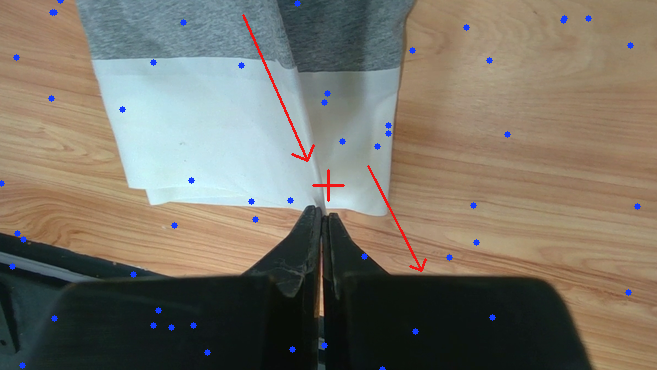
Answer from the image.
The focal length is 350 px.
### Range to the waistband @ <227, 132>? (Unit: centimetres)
Maybe 18.9 cm.

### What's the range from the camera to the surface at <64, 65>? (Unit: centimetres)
Approximately 19.7 cm.

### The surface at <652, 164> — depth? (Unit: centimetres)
15.2 cm from the camera.

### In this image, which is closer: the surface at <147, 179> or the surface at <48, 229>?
The nearer one is the surface at <147, 179>.

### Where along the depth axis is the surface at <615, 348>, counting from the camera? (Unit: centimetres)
Close to 18.8 cm.

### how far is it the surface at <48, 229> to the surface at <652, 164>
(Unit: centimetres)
The distance is about 35.7 cm.

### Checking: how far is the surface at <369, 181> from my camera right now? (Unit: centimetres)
Depth: 18.2 cm.

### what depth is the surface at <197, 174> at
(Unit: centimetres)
The surface at <197, 174> sits about 20.4 cm away.

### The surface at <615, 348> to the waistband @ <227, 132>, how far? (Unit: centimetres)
Straight line: 23.6 cm.

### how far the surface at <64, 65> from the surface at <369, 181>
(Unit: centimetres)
Approximately 18.5 cm.

